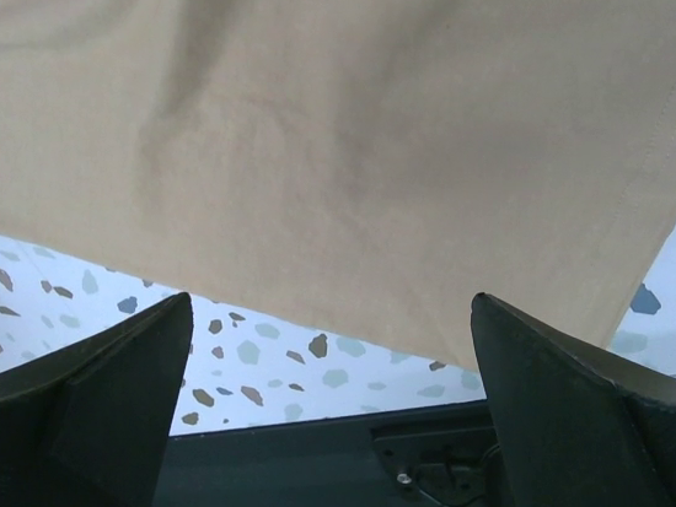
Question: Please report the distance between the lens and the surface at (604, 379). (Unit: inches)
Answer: Its depth is about 3.2 inches.

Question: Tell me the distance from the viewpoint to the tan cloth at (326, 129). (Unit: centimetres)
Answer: Looks like 22.4 centimetres.

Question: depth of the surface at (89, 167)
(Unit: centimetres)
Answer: Around 26.3 centimetres.

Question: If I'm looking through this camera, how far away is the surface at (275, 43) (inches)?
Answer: It's 8.2 inches away.

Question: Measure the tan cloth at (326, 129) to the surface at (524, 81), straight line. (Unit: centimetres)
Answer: Looks like 8.7 centimetres.

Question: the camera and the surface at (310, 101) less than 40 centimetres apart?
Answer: Yes.

